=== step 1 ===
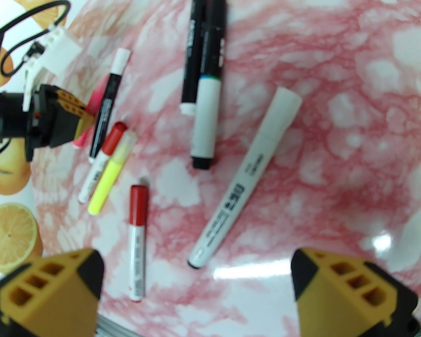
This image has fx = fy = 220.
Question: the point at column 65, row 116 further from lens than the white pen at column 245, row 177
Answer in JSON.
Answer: {"result": true}

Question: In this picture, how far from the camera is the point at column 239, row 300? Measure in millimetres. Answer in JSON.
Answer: {"result_mm": 145}

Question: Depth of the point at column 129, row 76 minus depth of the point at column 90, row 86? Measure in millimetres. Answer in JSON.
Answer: {"result_mm": -64}

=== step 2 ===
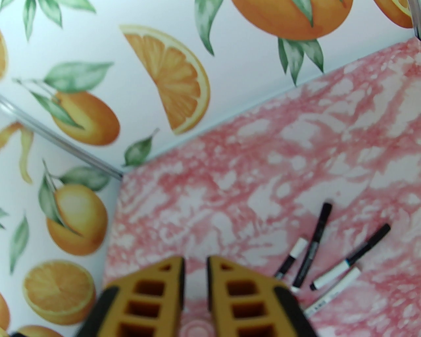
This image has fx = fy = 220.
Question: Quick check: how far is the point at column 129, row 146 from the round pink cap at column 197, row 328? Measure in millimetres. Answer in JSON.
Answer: {"result_mm": 615}

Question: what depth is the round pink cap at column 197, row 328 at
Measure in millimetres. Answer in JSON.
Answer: {"result_mm": 323}

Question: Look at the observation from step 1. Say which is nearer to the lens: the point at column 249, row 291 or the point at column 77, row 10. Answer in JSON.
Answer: {"result": "point at column 249, row 291"}

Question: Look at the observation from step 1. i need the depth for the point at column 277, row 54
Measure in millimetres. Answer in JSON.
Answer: {"result_mm": 130}

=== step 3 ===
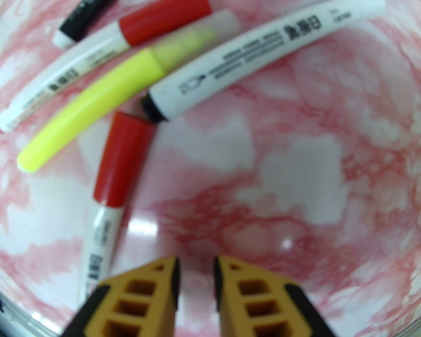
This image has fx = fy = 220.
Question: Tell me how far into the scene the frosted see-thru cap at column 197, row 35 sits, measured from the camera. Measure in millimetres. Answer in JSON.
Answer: {"result_mm": 76}

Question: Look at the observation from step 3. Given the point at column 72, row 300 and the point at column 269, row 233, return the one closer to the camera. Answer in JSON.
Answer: {"result": "point at column 269, row 233"}

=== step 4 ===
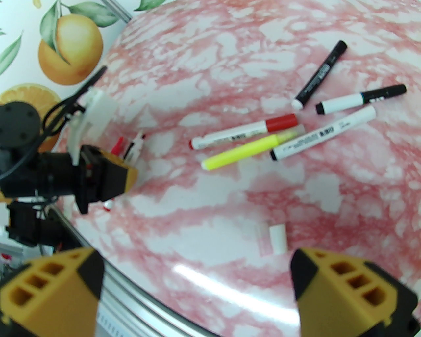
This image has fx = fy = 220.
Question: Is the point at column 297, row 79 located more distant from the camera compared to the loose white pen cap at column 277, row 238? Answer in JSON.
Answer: {"result": true}

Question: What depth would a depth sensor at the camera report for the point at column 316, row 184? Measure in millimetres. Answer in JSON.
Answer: {"result_mm": 208}

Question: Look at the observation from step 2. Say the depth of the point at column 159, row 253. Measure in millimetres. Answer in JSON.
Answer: {"result_mm": 502}

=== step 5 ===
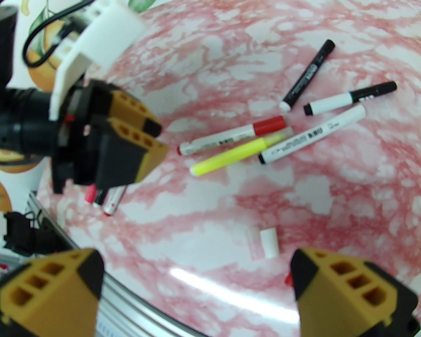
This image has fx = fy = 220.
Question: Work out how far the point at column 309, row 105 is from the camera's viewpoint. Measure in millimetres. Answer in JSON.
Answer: {"result_mm": 224}

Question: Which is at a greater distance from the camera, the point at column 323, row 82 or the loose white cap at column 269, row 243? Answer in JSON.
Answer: {"result": "point at column 323, row 82"}

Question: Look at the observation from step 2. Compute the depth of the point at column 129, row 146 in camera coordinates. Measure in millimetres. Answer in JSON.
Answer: {"result_mm": 748}

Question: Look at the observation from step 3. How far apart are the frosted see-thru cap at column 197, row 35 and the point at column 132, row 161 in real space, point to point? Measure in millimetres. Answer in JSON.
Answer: {"result_mm": 56}

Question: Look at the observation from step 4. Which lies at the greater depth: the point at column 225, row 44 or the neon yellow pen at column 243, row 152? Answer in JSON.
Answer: {"result": "point at column 225, row 44"}

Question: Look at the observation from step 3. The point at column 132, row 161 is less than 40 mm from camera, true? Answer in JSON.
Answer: {"result": false}

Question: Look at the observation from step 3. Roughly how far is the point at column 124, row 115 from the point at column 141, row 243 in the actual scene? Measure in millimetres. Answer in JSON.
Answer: {"result_mm": 61}

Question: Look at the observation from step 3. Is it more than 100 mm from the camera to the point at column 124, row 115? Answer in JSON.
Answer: {"result": false}

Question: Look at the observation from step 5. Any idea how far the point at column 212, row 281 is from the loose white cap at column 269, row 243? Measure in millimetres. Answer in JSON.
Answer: {"result_mm": 82}

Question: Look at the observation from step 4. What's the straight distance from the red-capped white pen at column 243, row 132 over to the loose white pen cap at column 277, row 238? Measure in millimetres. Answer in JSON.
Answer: {"result_mm": 130}

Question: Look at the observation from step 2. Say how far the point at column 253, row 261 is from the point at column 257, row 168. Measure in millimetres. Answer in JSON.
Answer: {"result_mm": 182}

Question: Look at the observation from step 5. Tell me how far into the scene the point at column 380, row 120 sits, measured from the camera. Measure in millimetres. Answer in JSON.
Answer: {"result_mm": 183}

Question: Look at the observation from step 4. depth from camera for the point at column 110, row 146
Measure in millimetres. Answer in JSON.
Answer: {"result_mm": 416}

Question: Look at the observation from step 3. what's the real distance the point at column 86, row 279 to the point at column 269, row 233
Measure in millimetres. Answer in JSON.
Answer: {"result_mm": 95}

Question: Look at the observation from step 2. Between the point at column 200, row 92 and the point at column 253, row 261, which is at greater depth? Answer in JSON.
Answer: {"result": "point at column 200, row 92"}

